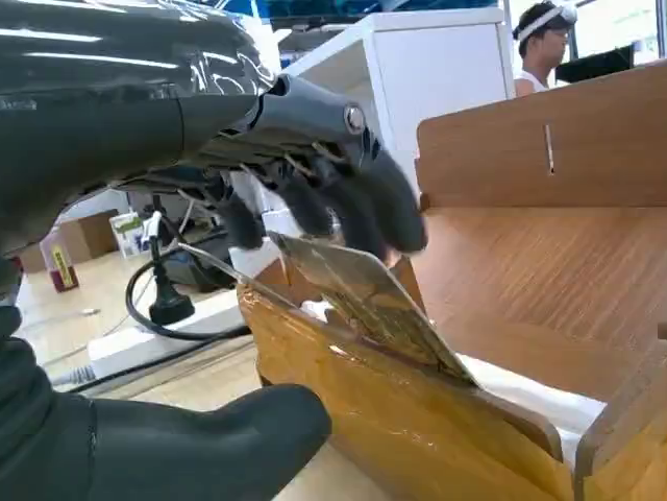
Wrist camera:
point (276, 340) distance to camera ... 0.219 meters
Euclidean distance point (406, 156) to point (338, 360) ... 0.311 meters
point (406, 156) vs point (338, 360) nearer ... Point (338, 360)
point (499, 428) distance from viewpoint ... 0.107 meters
